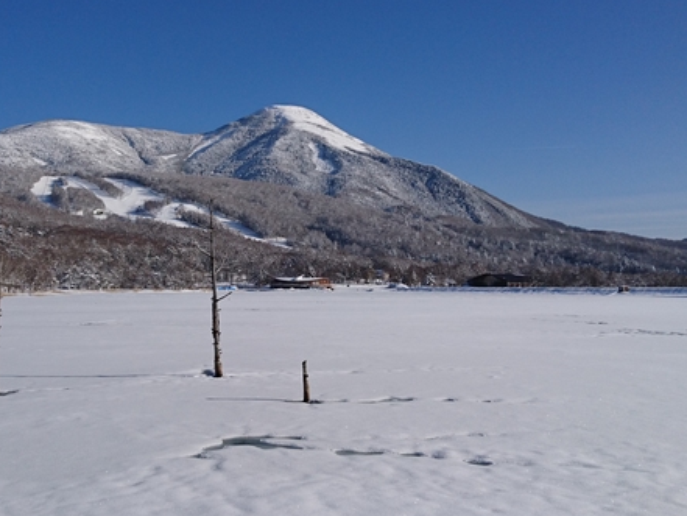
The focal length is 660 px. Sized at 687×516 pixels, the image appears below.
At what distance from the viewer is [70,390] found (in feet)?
60.6

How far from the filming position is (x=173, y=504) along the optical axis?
29.4 ft

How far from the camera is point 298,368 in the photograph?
23.5 metres

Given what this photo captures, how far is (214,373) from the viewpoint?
21977 mm

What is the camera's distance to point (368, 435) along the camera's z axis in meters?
13.7

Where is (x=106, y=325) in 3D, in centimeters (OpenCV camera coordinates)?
(-1670, 471, 4468)

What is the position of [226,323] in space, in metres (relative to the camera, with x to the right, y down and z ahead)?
(-8.75, 4.79, 47.89)

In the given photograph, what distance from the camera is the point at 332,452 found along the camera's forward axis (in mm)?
12146

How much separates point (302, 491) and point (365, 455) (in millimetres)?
2543

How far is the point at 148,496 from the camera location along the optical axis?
927cm

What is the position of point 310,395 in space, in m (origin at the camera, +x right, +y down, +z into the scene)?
(-0.97, 3.67, 17.94)

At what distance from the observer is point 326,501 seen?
9285 mm

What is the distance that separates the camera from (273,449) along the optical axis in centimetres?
1233
